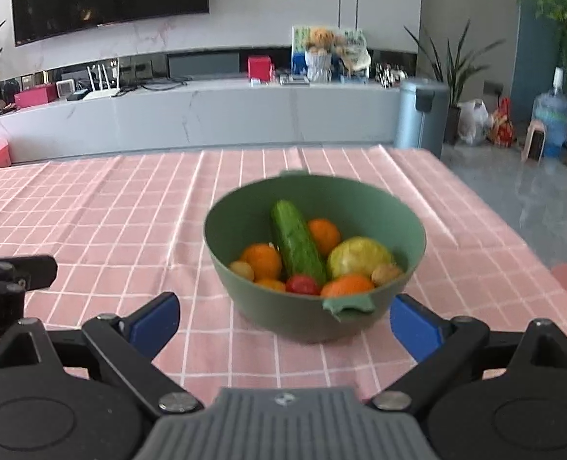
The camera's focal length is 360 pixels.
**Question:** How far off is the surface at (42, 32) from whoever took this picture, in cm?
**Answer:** 146.3cm

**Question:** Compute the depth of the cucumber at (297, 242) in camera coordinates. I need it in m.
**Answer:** 0.330m

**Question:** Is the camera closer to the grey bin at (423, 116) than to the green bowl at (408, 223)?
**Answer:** nope

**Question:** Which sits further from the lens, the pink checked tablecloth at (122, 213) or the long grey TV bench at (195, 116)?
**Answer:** the long grey TV bench

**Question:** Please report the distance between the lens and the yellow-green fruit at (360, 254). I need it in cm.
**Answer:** 30.4cm

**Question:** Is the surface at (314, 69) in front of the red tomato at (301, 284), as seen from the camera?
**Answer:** nope

